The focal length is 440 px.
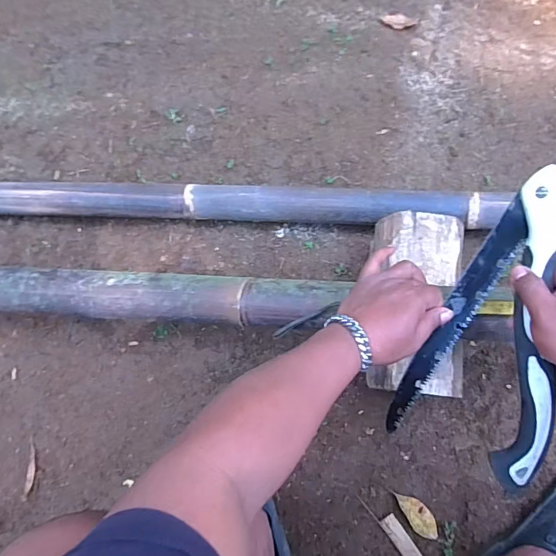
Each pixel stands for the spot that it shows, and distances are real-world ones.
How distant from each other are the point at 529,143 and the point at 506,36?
8.88 inches

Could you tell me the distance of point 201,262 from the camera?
2.607 ft

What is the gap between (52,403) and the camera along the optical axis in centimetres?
75.4

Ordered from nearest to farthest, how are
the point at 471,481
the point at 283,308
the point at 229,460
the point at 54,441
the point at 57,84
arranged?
the point at 229,460
the point at 283,308
the point at 471,481
the point at 54,441
the point at 57,84

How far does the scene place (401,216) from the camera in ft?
2.12

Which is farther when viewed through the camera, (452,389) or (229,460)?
(452,389)

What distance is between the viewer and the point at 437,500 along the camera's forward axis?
669 millimetres

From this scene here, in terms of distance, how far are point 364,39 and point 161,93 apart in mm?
411

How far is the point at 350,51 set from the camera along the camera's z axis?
88.7 cm

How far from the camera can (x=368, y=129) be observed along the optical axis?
83.9cm

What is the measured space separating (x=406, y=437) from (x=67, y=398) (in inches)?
22.82

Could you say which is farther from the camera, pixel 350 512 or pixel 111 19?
pixel 111 19

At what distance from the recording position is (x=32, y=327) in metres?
0.80

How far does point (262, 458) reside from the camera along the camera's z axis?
0.29 metres

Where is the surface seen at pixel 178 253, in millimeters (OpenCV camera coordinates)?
(-178, -42, 803)

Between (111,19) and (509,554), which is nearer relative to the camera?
(509,554)

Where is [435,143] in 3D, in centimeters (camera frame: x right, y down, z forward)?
(29.6, -25.0, 82.5)

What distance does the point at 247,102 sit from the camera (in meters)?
0.87

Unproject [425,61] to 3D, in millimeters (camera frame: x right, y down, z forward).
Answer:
(286, -414, 865)

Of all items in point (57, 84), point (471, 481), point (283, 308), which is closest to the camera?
point (283, 308)

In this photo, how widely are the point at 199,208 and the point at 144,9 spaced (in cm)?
47.0

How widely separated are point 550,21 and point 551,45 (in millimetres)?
53

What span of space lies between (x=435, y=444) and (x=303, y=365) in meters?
0.44
